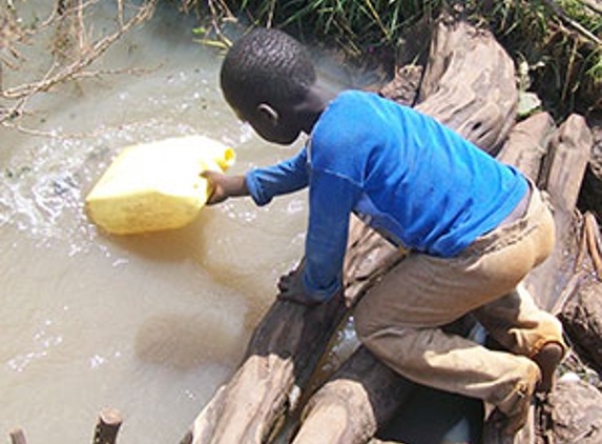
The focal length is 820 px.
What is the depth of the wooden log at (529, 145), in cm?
403.1
